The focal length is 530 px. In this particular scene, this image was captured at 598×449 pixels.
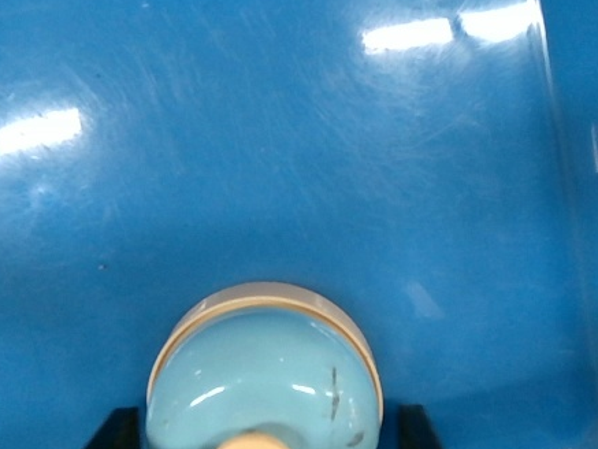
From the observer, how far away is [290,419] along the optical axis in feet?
0.386

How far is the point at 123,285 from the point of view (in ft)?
0.498

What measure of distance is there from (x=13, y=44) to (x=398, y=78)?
0.104 meters

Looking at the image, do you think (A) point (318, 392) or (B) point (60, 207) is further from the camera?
(B) point (60, 207)

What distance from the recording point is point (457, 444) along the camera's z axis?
0.155 m

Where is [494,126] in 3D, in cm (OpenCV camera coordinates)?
(5.4, -2.7, 14.5)

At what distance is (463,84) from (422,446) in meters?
0.094

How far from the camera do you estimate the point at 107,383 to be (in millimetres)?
156

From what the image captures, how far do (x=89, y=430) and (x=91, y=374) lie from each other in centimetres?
1.8

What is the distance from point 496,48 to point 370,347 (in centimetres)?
9.0

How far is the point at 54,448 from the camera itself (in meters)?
0.159

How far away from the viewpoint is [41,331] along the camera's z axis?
0.154 meters

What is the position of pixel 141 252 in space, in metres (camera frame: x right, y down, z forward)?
(-0.045, 0.008, 0.150)

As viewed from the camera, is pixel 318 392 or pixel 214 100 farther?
pixel 214 100

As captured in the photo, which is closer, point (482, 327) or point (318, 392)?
point (318, 392)

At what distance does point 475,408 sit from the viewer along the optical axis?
0.508 ft

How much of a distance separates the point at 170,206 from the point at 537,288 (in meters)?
0.107

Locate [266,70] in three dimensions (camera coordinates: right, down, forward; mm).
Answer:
(-9, -42, 144)

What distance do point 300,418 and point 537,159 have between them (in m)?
0.094

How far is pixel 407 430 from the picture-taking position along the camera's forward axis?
13.6 centimetres

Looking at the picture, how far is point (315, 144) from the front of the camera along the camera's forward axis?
14.6 centimetres
